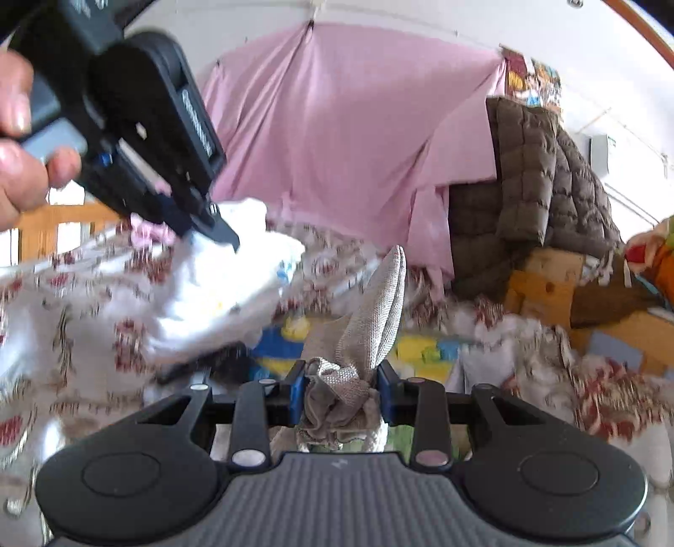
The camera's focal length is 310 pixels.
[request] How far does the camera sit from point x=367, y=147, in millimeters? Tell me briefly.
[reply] Point x=367, y=147 sits 1064 millimeters from the camera.
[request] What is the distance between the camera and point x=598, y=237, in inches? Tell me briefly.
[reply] Point x=598, y=237 appears at a camera distance of 25.0 inches.
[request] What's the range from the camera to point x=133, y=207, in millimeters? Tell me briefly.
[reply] The depth of point x=133, y=207 is 139 millimeters.
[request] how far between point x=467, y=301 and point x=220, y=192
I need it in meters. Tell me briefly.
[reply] A straight line from point x=467, y=301 to point x=220, y=192 would be 0.888 meters long.
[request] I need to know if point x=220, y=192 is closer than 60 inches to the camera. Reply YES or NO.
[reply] YES
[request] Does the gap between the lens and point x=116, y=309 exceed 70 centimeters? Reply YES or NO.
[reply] NO
